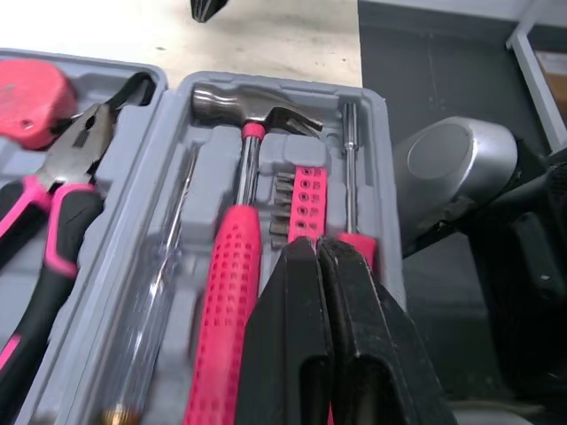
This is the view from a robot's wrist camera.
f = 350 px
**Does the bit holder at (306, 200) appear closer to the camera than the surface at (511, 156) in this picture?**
yes

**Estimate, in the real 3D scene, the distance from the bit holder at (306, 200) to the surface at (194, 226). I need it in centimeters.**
5.4

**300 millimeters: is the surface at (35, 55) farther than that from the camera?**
no

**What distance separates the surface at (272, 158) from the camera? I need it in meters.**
0.179

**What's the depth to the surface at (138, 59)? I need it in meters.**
0.237

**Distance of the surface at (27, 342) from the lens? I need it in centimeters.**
12.4

